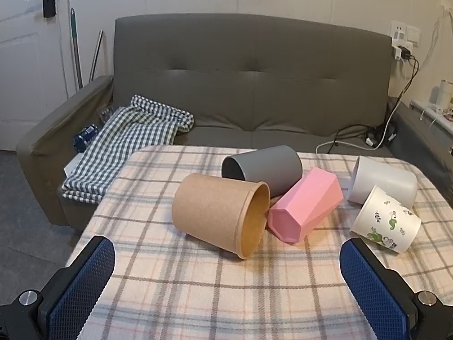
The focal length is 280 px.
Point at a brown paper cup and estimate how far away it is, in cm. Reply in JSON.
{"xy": [219, 211], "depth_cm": 27.3}
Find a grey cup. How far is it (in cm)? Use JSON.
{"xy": [277, 166], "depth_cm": 37.1}
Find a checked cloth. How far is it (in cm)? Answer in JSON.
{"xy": [137, 126], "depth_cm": 92.9}
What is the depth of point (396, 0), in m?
0.90
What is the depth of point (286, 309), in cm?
24.5
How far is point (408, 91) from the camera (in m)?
1.11
